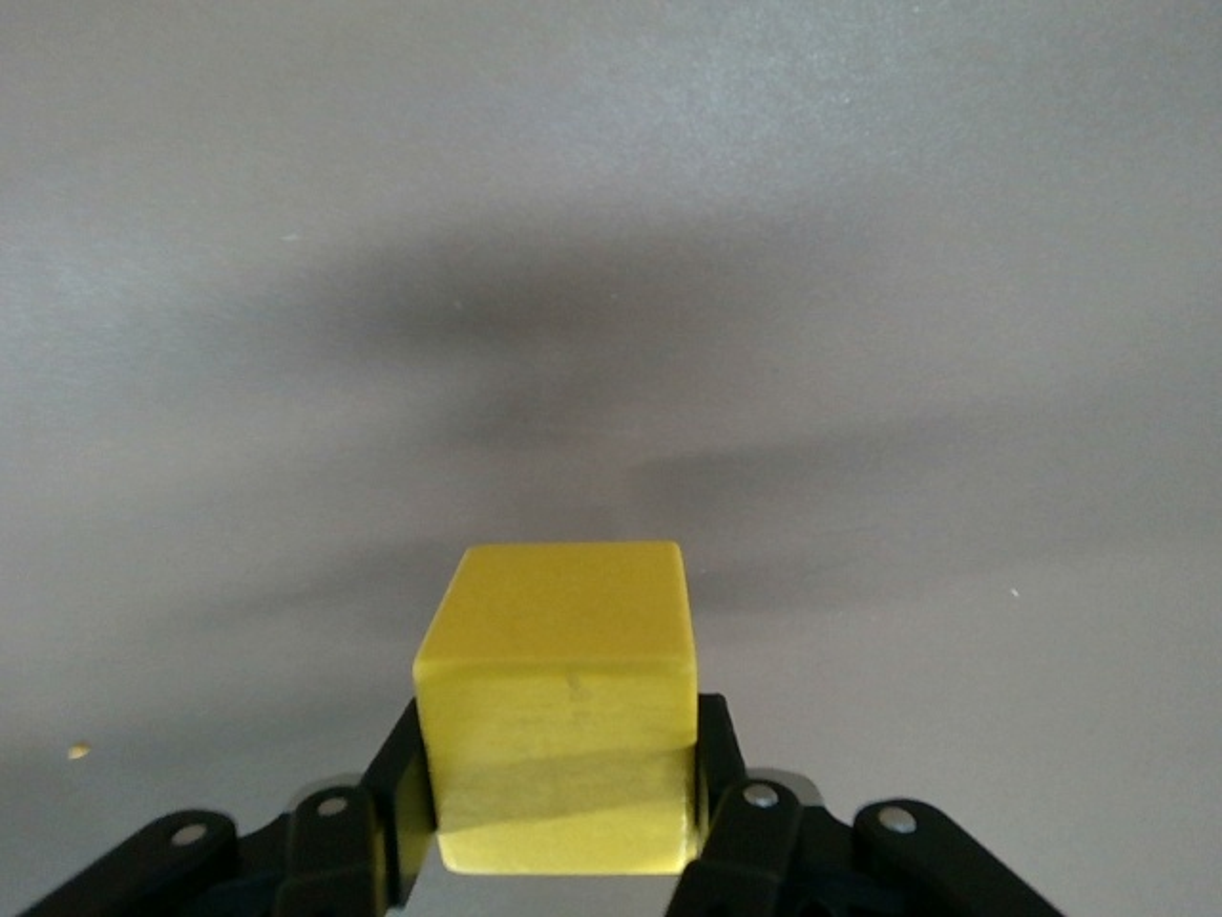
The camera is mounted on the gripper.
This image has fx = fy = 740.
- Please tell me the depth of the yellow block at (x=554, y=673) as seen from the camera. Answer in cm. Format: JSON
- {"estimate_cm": 13.0}
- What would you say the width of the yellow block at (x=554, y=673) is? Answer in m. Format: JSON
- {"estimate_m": 0.050}
